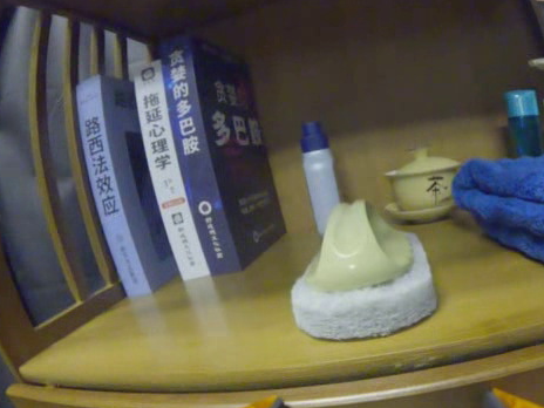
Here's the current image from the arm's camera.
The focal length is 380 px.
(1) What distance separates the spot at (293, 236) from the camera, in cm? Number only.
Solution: 46.9
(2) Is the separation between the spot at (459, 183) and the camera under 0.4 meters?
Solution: yes
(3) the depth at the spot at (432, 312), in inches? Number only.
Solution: 6.5
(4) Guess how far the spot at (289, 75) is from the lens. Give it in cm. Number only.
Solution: 48.1
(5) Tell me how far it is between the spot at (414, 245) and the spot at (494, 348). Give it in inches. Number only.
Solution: 3.7
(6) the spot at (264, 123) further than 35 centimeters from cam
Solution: yes
